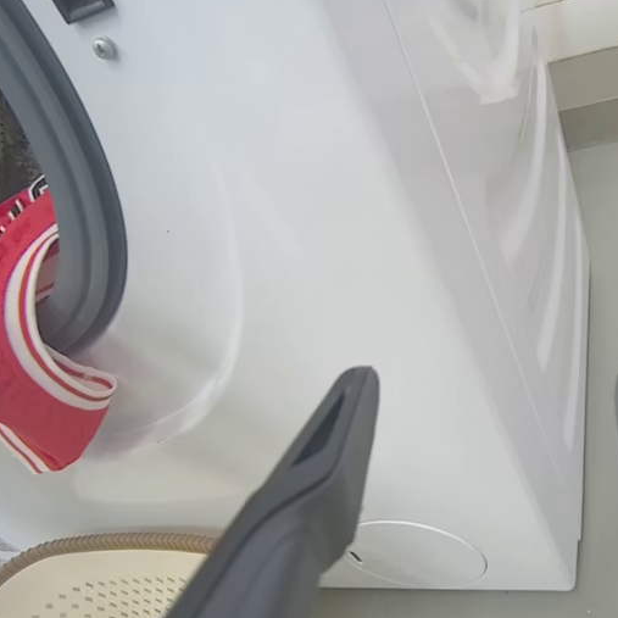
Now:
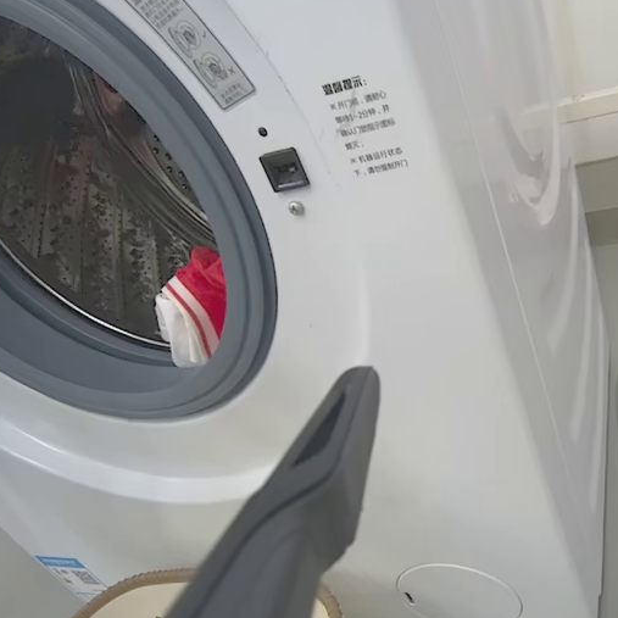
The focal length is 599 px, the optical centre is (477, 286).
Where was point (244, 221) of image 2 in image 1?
[42, 77]
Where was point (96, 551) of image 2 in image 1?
[3, 517]
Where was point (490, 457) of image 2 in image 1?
[425, 394]
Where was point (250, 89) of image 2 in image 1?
out of view
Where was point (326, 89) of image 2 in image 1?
out of view
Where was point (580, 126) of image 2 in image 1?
[554, 10]
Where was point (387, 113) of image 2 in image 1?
out of view
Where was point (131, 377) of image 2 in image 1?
out of view
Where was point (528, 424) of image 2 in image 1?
[470, 349]
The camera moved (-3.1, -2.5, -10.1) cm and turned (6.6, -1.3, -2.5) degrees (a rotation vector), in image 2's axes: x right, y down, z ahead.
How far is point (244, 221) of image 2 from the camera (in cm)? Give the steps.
Same point in image 1: (42, 77)
Lens distortion: too large to triangulate
Depth by eye ~ 34.9 cm
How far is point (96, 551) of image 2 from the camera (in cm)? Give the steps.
Same point in image 1: (3, 517)
Lens distortion: too large to triangulate
Depth by eye ~ 57.6 cm
